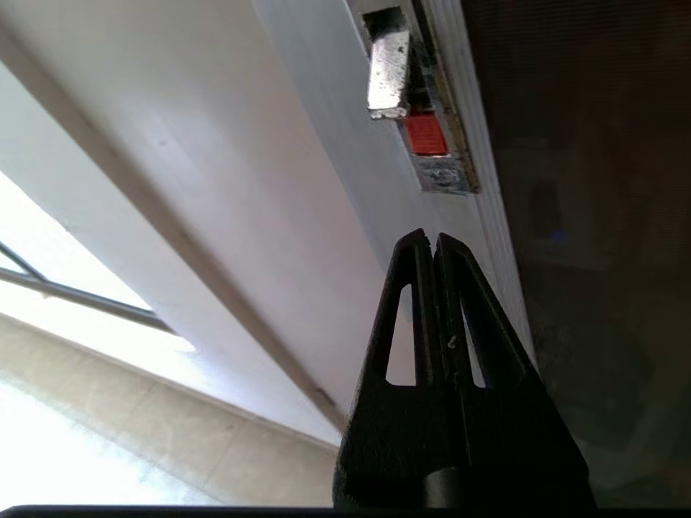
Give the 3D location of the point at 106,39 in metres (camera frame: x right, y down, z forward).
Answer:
(-0.292, -0.270, 0.602)

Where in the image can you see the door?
(656, 237)

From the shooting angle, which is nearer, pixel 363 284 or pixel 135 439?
pixel 363 284

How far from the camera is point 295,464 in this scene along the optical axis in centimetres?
169.6

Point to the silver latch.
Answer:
(389,72)

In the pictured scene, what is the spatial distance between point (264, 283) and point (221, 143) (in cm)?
35.8

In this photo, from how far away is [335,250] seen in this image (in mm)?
717

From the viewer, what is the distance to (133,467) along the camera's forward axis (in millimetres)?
1981

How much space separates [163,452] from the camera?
196.9 cm

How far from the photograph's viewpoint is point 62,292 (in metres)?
2.184

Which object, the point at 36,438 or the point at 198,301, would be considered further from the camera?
the point at 36,438

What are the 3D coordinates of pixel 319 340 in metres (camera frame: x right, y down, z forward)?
(-0.054, 0.179, 1.031)

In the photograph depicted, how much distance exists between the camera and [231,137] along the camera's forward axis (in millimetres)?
626

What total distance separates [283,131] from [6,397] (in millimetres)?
2846

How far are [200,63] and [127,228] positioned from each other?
53.7 centimetres

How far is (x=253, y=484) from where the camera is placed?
1715 mm

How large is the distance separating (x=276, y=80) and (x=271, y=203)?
226 millimetres

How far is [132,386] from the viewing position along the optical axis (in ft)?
7.543

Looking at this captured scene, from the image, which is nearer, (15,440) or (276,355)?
(276,355)
